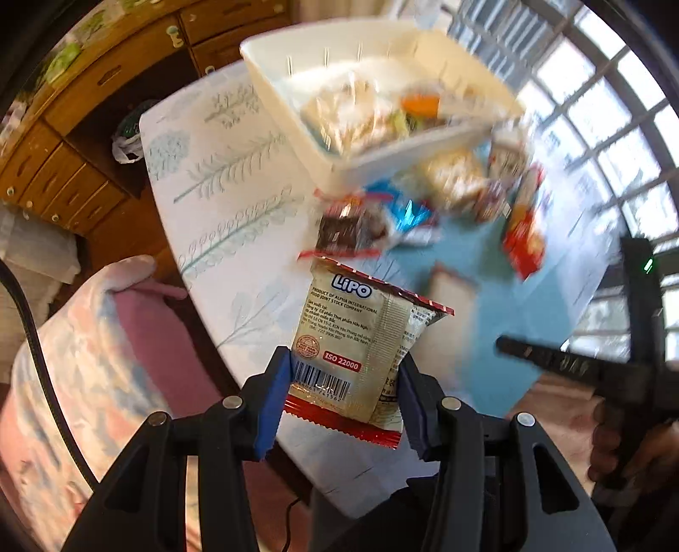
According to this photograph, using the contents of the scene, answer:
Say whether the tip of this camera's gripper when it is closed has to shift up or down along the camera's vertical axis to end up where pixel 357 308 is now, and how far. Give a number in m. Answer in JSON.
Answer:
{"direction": "up", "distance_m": 0.026}

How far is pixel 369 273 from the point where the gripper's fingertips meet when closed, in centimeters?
14.9

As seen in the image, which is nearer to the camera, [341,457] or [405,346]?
[405,346]

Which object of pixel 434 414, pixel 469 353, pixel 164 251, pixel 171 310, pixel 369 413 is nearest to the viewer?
pixel 434 414

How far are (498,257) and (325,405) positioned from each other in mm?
291

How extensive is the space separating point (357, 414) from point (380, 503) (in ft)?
0.787

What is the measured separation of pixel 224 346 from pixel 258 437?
203 mm

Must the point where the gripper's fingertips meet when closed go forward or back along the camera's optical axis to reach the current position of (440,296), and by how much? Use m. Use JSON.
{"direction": "forward", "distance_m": 0.114}

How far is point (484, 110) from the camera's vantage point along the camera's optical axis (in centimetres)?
19.5

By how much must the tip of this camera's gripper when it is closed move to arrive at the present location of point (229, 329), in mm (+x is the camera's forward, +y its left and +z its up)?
(116, 109, -7)

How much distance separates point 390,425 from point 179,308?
0.667m

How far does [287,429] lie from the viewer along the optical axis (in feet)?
0.786

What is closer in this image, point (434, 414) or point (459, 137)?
point (434, 414)

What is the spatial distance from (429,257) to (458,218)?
0.068 metres

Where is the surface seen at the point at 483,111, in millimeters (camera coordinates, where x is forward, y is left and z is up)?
(196, -153, 186)

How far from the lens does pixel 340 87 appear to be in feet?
0.808

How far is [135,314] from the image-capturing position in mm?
381

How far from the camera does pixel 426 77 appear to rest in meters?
0.316

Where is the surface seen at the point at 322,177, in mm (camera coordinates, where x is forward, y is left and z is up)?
(226, 14, 102)

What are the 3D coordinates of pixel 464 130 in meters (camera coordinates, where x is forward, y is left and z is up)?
(0.209, -0.130, 0.161)

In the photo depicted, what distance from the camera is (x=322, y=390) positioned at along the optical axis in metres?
0.107

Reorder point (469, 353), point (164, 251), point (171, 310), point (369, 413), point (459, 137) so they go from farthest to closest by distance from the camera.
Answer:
point (164, 251)
point (171, 310)
point (469, 353)
point (459, 137)
point (369, 413)

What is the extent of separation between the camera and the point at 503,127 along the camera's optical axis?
225mm

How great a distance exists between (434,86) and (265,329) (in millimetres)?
383

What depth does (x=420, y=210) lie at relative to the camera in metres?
0.250

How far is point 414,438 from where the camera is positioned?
72 millimetres

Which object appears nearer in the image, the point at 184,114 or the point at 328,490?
the point at 328,490
